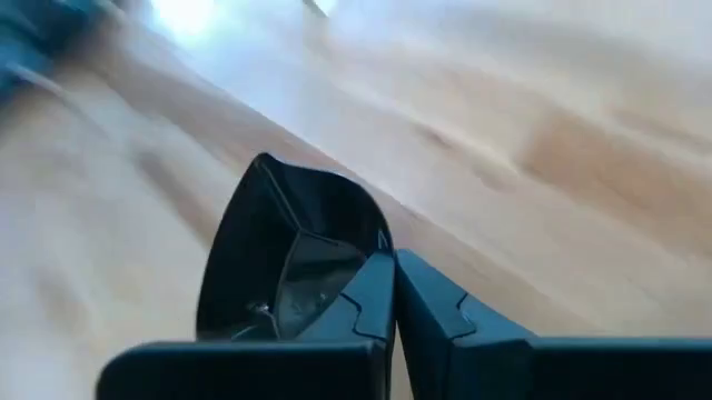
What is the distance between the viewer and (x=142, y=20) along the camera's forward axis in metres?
0.337

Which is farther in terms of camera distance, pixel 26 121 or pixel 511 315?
pixel 26 121

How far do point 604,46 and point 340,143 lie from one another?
0.472 feet

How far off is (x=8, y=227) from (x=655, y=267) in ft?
1.349

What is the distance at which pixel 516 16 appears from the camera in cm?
20.2

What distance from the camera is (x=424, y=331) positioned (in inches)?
2.83

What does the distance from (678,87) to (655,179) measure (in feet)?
0.157

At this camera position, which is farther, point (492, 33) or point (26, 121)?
point (26, 121)

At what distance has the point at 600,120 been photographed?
166 mm

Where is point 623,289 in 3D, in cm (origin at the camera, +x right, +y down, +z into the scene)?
(10.1, 3.4, 13.9)

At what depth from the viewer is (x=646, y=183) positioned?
15.0cm

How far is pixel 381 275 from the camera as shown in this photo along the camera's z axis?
0.275 feet

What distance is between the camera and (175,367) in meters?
0.034

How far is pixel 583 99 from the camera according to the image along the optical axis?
6.78 inches

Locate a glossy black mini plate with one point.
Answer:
[284,250]

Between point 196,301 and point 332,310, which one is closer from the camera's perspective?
point 332,310

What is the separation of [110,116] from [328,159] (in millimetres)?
211

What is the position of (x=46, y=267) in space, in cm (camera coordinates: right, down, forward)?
(-21.7, 4.5, 24.4)
